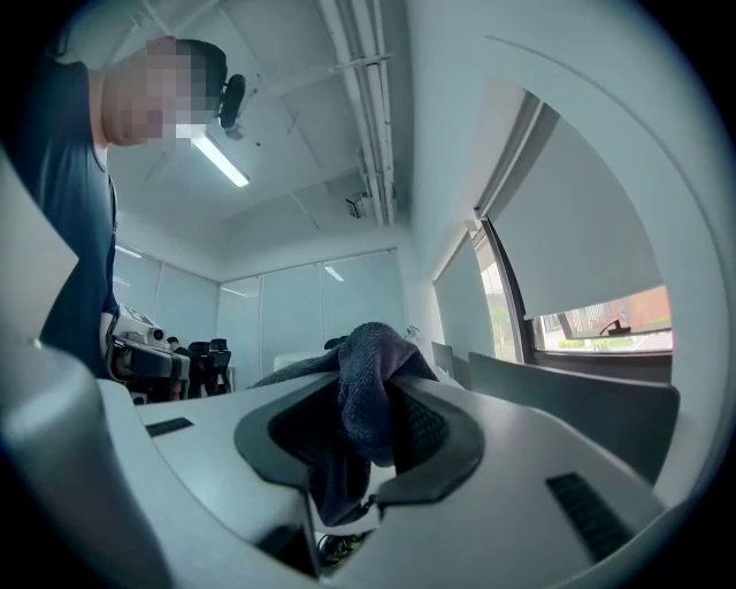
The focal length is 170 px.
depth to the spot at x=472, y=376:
0.736 m.
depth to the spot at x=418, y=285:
2.406 m.
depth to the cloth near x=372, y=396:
0.082 m.
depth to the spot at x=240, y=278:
2.958 m.
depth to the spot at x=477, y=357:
0.665 m.
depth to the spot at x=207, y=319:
2.711 m.
